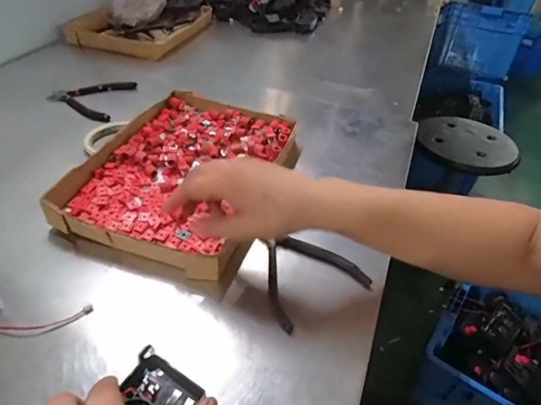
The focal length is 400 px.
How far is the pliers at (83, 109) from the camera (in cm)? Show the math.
Opposite edges: (46, 97), (136, 89)
Real size parallel to the image plane ≈ 16.2 cm
Size in pixels = sqrt((136 - 46)^2 + (97 - 89)^2) = 90 px
Depth = focal length * real size / size in pixels = 400 * 16.2 / 90 = 72.0 cm
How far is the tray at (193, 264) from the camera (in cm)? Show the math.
Opposite edges: (40, 197), (241, 265)
Real size parallel to the image plane ≈ 29.5 cm
Size in pixels = sqrt((241 - 40)^2 + (265 - 197)^2) = 212 px
Depth = focal length * real size / size in pixels = 400 * 29.5 / 212 = 55.7 cm
